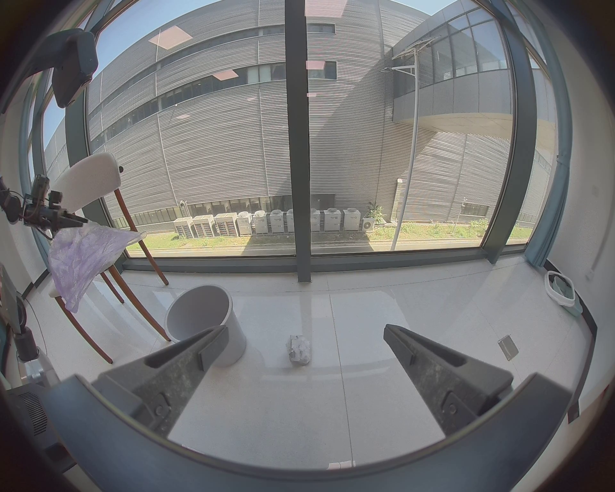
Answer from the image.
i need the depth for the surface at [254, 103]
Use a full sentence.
The camera sees the surface at [254, 103] at a depth of 0.538m.
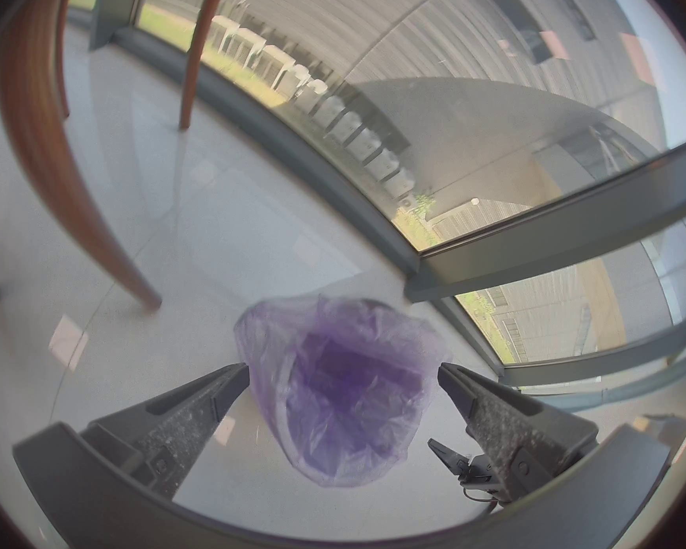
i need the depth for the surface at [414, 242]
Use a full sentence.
The camera sees the surface at [414, 242] at a depth of 0.684m.
